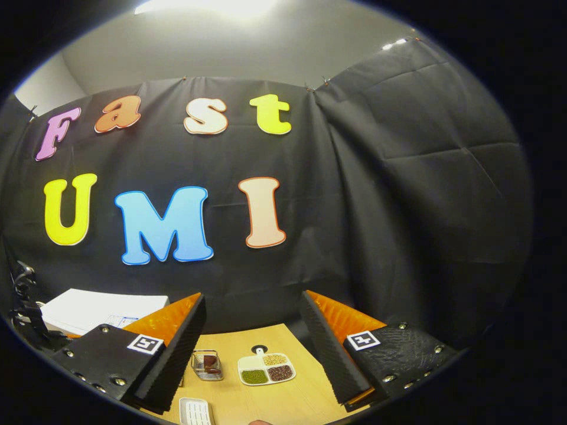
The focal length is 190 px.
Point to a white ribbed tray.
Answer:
[195,410]

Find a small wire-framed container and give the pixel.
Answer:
(207, 363)

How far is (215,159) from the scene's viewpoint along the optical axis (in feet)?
2.247

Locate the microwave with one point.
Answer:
[102,310]

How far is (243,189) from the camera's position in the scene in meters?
0.725

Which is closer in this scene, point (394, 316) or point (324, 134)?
point (394, 316)

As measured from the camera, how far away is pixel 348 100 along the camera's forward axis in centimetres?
71.7

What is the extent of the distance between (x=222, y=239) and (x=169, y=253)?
0.686 feet

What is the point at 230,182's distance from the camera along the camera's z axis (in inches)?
27.72

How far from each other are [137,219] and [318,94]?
3.755 ft

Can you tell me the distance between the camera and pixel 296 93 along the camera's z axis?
884 millimetres

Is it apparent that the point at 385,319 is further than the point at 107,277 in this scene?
Yes

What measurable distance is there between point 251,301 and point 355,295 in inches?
18.08

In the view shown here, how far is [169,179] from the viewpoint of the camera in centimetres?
59.1

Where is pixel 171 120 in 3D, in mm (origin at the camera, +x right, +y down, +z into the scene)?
(-440, -442, 594)

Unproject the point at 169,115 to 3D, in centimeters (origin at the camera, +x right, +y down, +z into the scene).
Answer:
(-45.4, -47.6, 59.0)

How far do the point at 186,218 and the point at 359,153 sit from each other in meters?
0.753

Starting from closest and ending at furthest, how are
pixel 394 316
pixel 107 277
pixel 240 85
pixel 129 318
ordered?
1. pixel 129 318
2. pixel 107 277
3. pixel 394 316
4. pixel 240 85

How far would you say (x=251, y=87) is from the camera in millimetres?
787

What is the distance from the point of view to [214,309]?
61.3 centimetres
